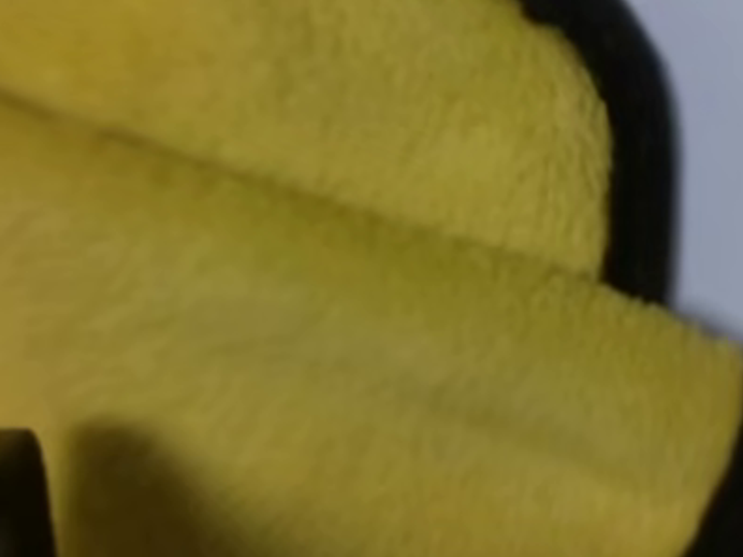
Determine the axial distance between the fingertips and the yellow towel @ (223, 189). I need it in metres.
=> Approx. 0.022 metres.
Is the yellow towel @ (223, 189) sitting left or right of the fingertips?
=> Left.
